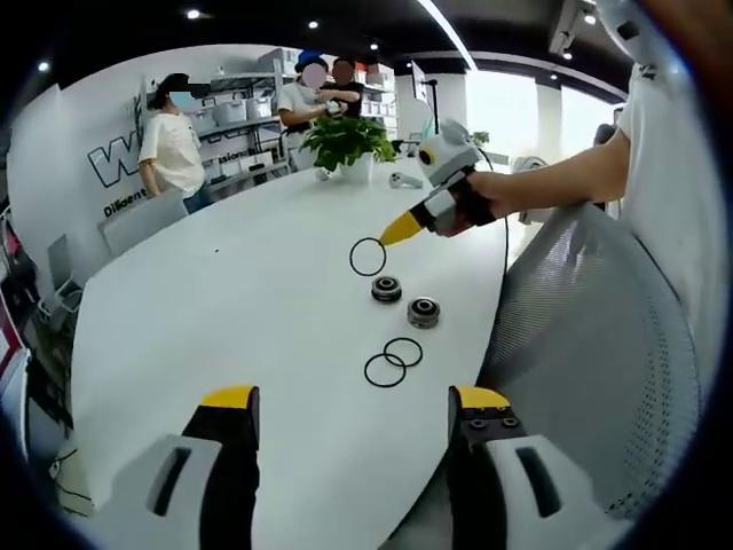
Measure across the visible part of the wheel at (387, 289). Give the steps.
Real size ~ 4.1 cm
Opposite edges: (371, 289), (401, 289)
Size in pixels = 401 - 371 = 30 px
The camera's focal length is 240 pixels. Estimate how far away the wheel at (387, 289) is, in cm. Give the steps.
Depth = focal length * real size / size in pixels = 240 * 4.1 / 30 = 32.8 cm
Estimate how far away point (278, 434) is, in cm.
18.5
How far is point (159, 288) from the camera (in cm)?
40.3
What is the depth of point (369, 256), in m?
0.441
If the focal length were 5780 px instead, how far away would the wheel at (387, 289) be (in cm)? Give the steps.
Depth = focal length * real size / size in pixels = 5780 * 4.1 / 30 = 789.9 cm
